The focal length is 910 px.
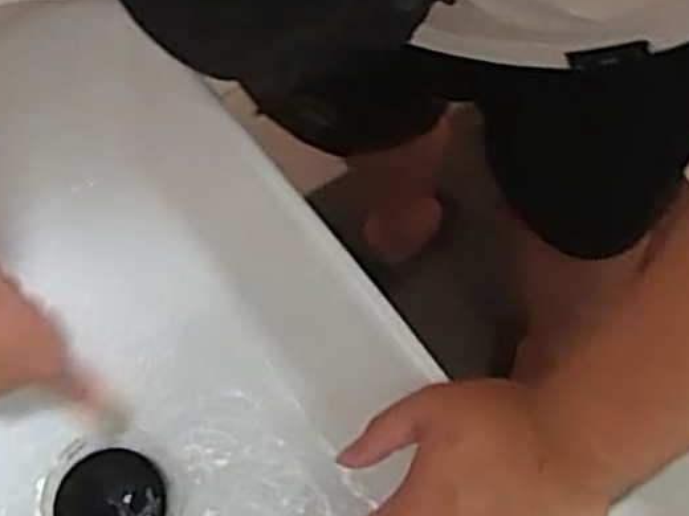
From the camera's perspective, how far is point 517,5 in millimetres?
480

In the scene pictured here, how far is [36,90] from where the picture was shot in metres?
0.581

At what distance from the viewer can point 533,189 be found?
2.568 ft

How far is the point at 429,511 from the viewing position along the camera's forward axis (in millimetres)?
417

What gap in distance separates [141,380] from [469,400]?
0.763 feet

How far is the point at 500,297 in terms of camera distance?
3.482 ft

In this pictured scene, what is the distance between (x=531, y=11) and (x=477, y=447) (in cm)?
23.5

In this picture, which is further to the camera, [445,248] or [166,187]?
[445,248]

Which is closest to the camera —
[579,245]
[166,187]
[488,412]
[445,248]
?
[488,412]

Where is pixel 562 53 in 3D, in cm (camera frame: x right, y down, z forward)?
(13.4, -12.6, 55.2)

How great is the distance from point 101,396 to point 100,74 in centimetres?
20.6

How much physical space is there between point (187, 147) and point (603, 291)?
0.528 meters

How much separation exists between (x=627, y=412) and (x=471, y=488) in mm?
86

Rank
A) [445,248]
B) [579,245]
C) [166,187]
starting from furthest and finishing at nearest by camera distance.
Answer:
[445,248], [579,245], [166,187]

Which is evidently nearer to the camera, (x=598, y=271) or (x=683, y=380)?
(x=683, y=380)

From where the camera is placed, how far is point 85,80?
59.1 cm

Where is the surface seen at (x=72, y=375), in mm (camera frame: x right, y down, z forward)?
(-158, 68, 540)

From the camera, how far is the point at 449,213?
1131 millimetres

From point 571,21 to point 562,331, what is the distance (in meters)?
0.544

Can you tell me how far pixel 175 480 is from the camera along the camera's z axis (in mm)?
549

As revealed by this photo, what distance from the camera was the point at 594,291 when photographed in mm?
966

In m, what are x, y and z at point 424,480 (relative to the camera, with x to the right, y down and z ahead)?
(0.037, 0.101, 0.420)
